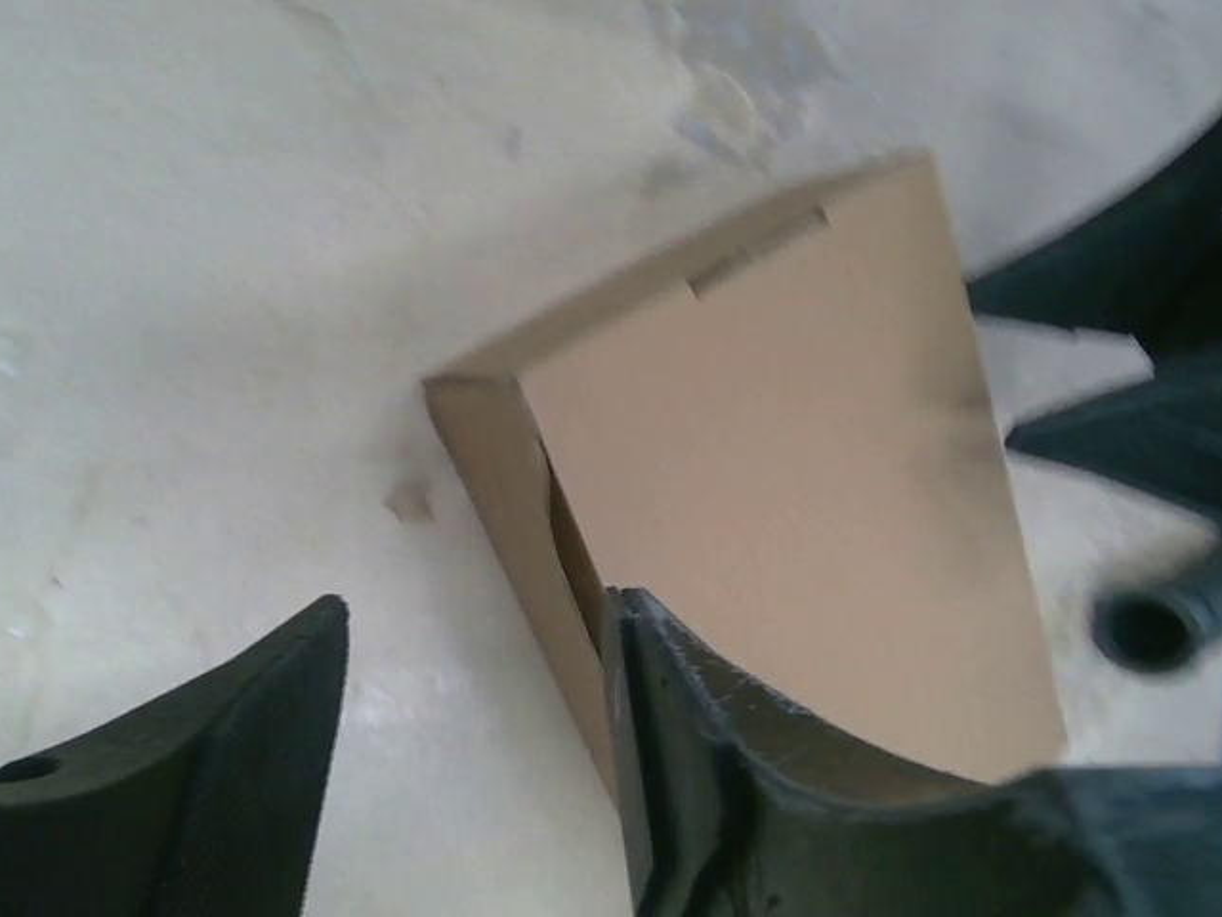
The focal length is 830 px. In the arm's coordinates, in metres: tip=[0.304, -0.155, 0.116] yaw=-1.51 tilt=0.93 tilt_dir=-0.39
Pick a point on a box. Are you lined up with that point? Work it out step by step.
Box: pixel (722, 440)
Where the gripper would land, going straight down: (317, 534)
Error right in the image ≈ 0.099 m
Error up in the image ≈ 0.028 m
Image right, in the arm's axes = (cos(yaw), sin(yaw)) = (cos(-1.51), sin(-1.51)) = (0.061, -0.998)
Image up, in the arm's axes = (-sin(yaw), cos(yaw)) = (0.998, 0.061)
Move = error right × image right + error up × image up = 0.099 × (0.061, -0.998) + 0.028 × (0.998, 0.061) = (0.034, -0.097) m
Target = tip + move = (0.304, -0.155) + (0.034, -0.097) = (0.338, -0.252) m
Distance to move = √(0.034² + (-0.097)²) = 0.103 m
Lined up (within 0.02 m)? 0.103 ≥ 0.02, so no
